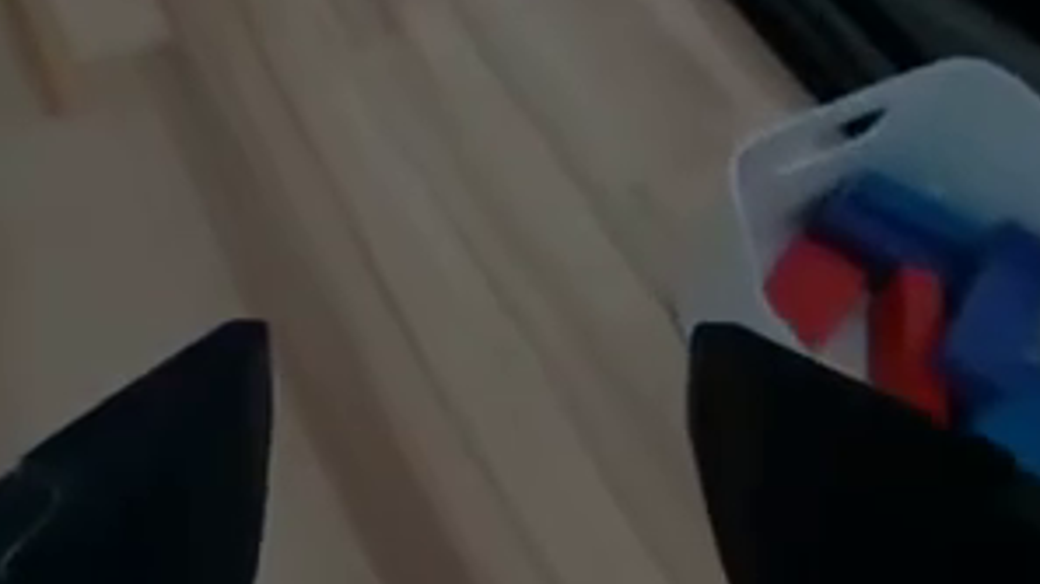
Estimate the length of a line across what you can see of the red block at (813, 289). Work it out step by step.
Physical size ≈ 3.1 cm
Endpoints: (777, 258), (843, 316)
Size in pixels = √((843 − 777)² + (316 − 258)²) = 88 px
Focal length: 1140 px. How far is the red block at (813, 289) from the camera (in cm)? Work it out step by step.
Distance from the camera = focal length × physical size ÷ size in pixels = 1140 × 3.1 ÷ 88 = 40.2 cm
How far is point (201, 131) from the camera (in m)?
0.454
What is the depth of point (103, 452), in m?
0.075
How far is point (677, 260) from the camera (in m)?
0.446
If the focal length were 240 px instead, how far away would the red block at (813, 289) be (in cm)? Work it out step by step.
Distance from the camera = focal length × physical size ÷ size in pixels = 240 × 3.1 ÷ 88 = 8.5 cm
